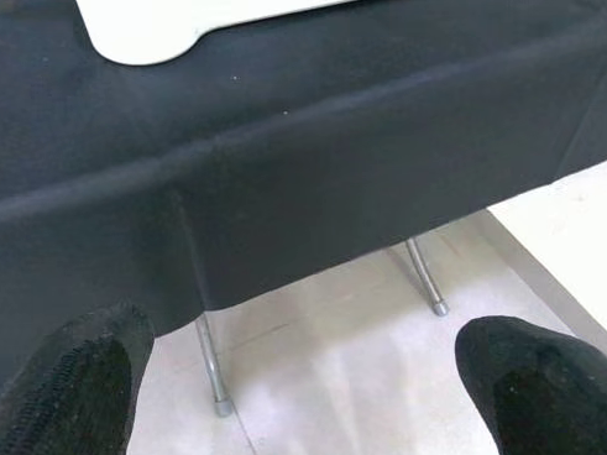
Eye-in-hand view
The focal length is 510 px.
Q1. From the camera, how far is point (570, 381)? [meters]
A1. It's roughly 0.073m from the lens.

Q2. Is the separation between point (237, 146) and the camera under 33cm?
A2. Yep.

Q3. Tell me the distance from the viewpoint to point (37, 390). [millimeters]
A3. Looks like 64mm.

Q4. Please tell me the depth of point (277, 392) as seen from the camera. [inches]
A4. It's about 33.3in away.

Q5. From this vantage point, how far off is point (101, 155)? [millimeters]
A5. 218mm from the camera.

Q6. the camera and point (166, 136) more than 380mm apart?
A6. Nope.

